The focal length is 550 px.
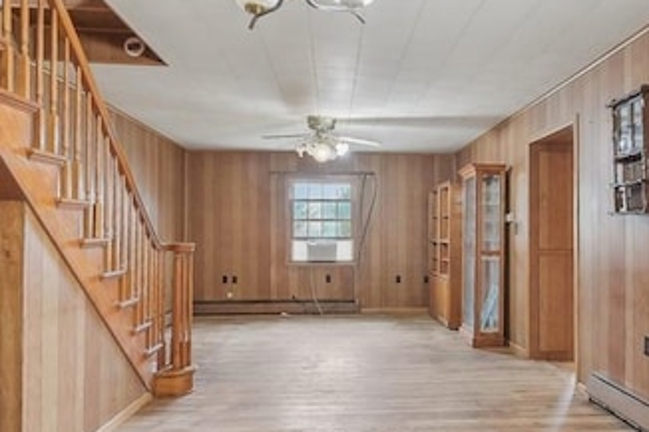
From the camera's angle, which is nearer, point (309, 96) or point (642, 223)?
point (642, 223)

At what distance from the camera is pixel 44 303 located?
2645 millimetres

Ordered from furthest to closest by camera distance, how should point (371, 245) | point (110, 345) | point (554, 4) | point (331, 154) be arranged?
point (371, 245)
point (331, 154)
point (110, 345)
point (554, 4)

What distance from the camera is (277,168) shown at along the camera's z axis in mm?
8331

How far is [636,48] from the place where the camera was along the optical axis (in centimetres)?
317

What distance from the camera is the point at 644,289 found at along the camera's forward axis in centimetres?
310

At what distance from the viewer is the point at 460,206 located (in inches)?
261

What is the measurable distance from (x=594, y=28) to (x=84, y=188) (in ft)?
9.98

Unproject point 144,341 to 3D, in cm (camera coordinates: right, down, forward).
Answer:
(-122, 88, 393)

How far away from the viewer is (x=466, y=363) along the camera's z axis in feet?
15.9

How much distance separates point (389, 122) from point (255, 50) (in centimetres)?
258

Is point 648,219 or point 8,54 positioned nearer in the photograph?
point 8,54

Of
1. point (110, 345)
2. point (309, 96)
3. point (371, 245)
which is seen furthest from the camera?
point (371, 245)

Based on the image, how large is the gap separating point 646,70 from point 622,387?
6.49 ft

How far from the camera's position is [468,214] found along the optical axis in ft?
20.1

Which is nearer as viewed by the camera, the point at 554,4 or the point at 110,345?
the point at 554,4

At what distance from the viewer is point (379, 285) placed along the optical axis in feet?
27.3

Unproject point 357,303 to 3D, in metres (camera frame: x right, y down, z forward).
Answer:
(0.55, 1.34, 8.27)

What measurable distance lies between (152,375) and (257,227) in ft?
14.6

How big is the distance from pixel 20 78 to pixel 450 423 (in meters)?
2.92

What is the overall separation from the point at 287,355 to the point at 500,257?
2453 mm

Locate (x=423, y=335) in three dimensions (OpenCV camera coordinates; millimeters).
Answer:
(1193, 1415, 6307)

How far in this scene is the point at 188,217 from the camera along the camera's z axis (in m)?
8.32
